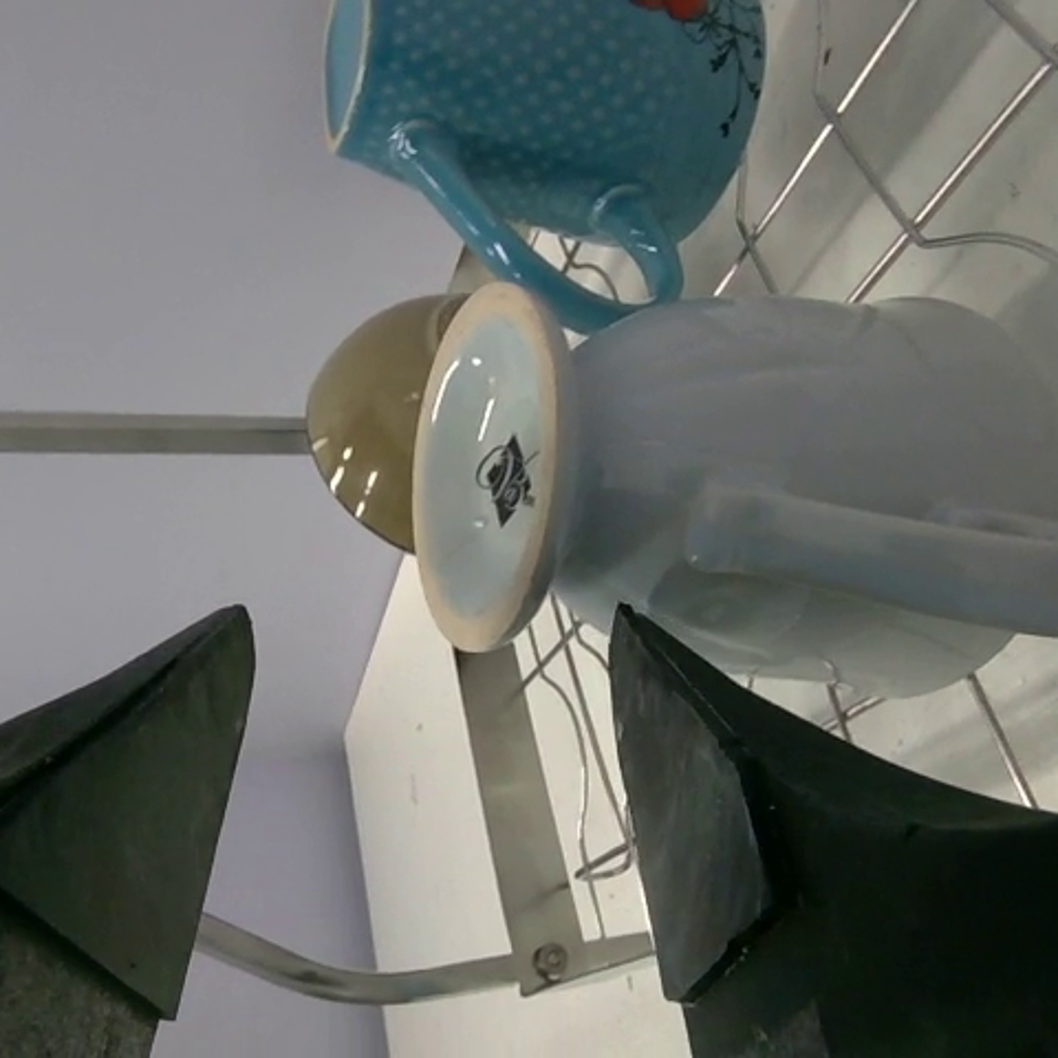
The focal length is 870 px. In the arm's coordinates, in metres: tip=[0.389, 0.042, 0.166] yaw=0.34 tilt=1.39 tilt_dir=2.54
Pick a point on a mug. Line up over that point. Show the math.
Mug: at (585, 120)
Going straight down, the gripper lands at: (465, 631)
Offset right in the picture ≈ -0.051 m, after correcting for the viewing angle (in raw pixels, the point is right of the landing spot)
Offset up in the picture ≈ 0.124 m
Picture right, in the arm's axes = (cos(yaw), sin(yaw)) = (cos(0.34), sin(0.34)) = (0.943, 0.333)
Picture up, in the arm's axes = (-sin(yaw), cos(yaw)) = (-0.333, 0.943)
Move = offset right * picture right + offset up * picture up = -0.051 * (0.943, 0.333) + 0.124 * (-0.333, 0.943) = (-0.089, 0.100) m
Target = tip + move = (0.389, 0.042) + (-0.089, 0.100) = (0.300, 0.142) m
Distance to move = sqrt((-0.089)^2 + 0.100^2) = 0.134 m
Lined up before the move (within 0.02 m)? 0.134 >= 0.02, so no
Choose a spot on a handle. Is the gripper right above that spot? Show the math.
Handle: at (424, 148)
Going straight down, the gripper lands at: (465, 631)
Offset right in the picture ≈ -0.062 m
Offset up in the picture ≈ 0.118 m
Picture right, in the arm's axes = (cos(yaw), sin(yaw)) = (cos(0.34), sin(0.34)) = (0.943, 0.333)
Picture up, in the arm's axes = (-sin(yaw), cos(yaw)) = (-0.333, 0.943)
Move = offset right * picture right + offset up * picture up = -0.062 * (0.943, 0.333) + 0.118 * (-0.333, 0.943) = (-0.098, 0.091) m
Target = tip + move = (0.389, 0.042) + (-0.098, 0.091) = (0.291, 0.133) m
Distance to move = sqrt((-0.098)^2 + 0.091^2) = 0.134 m
Lined up (within 0.02 m)? 0.134 >= 0.02, so no
